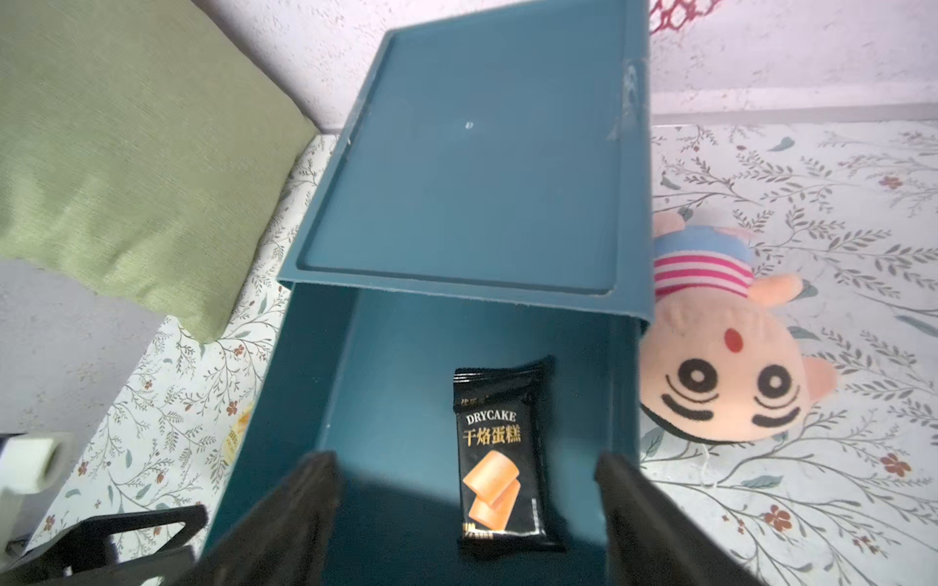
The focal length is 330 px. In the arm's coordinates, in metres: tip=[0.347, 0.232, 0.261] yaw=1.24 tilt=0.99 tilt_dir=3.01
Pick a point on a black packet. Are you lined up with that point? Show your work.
Black packet: pixel (495, 421)
Where the gripper would land if lowered vertically: (514, 477)
Error right in the image ≈ -0.008 m
Error up in the image ≈ 0.025 m
Image right, in the arm's axes = (cos(yaw), sin(yaw)) = (cos(1.24), sin(1.24)) = (0.325, 0.946)
Image up, in the arm's axes = (-sin(yaw), cos(yaw)) = (-0.946, 0.325)
Move = error right × image right + error up × image up = -0.008 × (0.325, 0.946) + 0.025 × (-0.946, 0.325) = (-0.026, 0.001) m
New position = tip + move = (0.347, 0.232) + (-0.026, 0.001) = (0.321, 0.233) m
Distance to move = √((-0.026)² + 0.001²) = 0.026 m
Lined up (within 0.02 m)? 0.026 ≥ 0.02, so no
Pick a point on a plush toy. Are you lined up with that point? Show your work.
Plush toy: pixel (725, 375)
Where the gripper would land if lowered vertically: (514, 477)
Error right in the image ≈ 0.133 m
Error up in the image ≈ 0.057 m
Image right, in the arm's axes = (cos(yaw), sin(yaw)) = (cos(1.24), sin(1.24)) = (0.325, 0.946)
Image up, in the arm's axes = (-sin(yaw), cos(yaw)) = (-0.946, 0.325)
Move = error right × image right + error up × image up = 0.133 × (0.325, 0.946) + 0.057 × (-0.946, 0.325) = (-0.011, 0.144) m
New position = tip + move = (0.347, 0.232) + (-0.011, 0.144) = (0.336, 0.376) m
Distance to move = √((-0.011)² + 0.144²) = 0.144 m
Lined up (within 0.02 m)? 0.144 ≥ 0.02, so no
